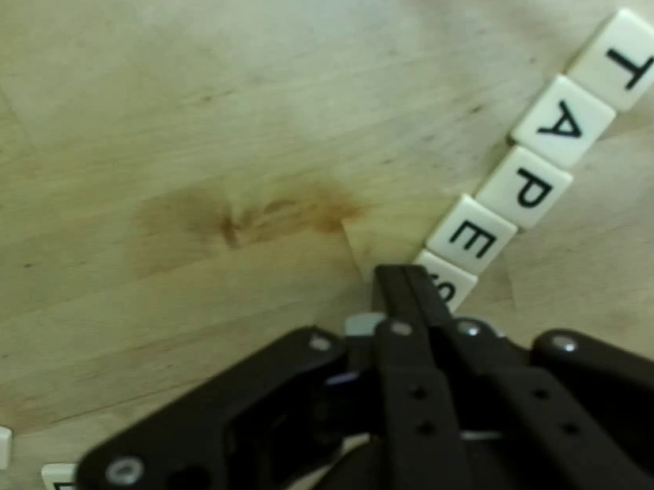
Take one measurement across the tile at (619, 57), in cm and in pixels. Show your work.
Physical size ≈ 1.9 cm
Edge pixels: (594, 37), (652, 84)
Size in pixels = √((652 − 594)² + (84 − 37)²) = 75 px
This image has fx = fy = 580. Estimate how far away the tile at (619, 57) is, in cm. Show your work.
Depth = focal length × physical size / size in pixels = 580 × 1.9 / 75 = 14.7 cm
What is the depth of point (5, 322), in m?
0.19
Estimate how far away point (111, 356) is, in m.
0.20
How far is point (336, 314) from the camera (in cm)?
18.3
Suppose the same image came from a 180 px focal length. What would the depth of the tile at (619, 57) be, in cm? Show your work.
Depth = focal length × physical size / size in pixels = 180 × 1.9 / 75 = 4.6 cm
